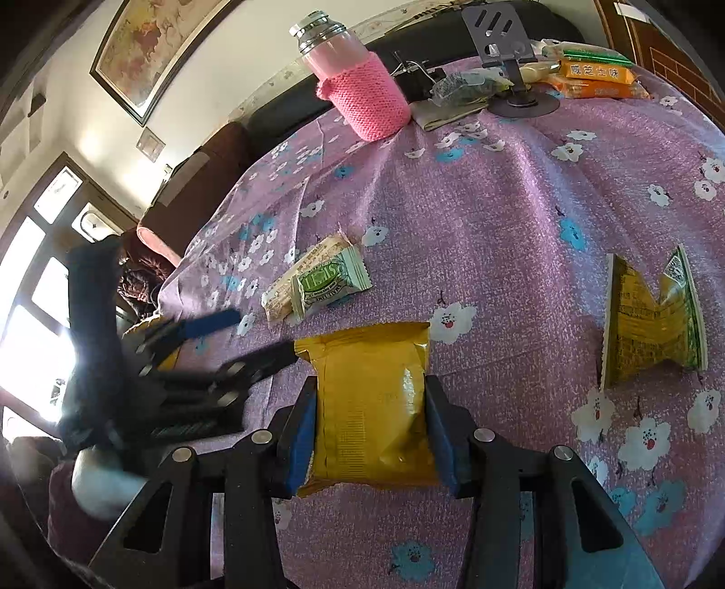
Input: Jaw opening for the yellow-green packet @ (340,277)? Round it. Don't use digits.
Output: One inch
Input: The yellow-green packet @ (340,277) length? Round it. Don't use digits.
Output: Two inches
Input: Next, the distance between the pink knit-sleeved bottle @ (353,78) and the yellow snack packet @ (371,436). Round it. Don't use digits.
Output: Thirteen inches
